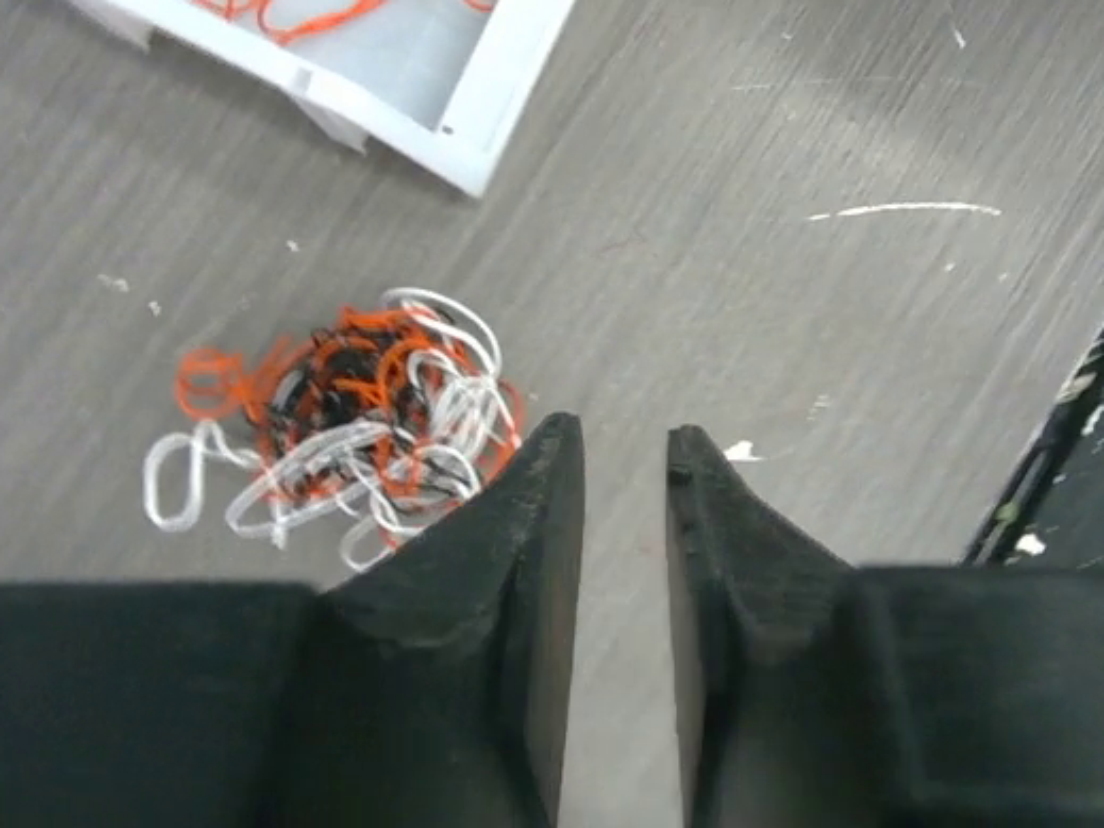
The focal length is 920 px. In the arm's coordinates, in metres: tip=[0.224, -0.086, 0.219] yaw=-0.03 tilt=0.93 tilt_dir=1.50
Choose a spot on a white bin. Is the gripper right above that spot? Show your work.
White bin: pixel (411, 79)
Going straight down, the gripper lands at: (596, 403)
Gap right in the picture ≈ -0.072 m
Gap up in the picture ≈ 0.124 m
Picture right, in the arm's axes = (cos(yaw), sin(yaw)) = (cos(-0.03), sin(-0.03)) = (1.000, -0.030)
Picture up, in the arm's axes = (-sin(yaw), cos(yaw)) = (0.030, 1.000)
Move = gap right × picture right + gap up × picture up = -0.072 × (1.000, -0.030) + 0.124 × (0.030, 1.000) = (-0.068, 0.126) m
Target = tip + move = (0.224, -0.086) + (-0.068, 0.126) = (0.156, 0.040) m
Length of the move = √((-0.068)² + 0.126²) = 0.143 m
Lined up (within 0.02 m)? 0.143 ≥ 0.02, so no
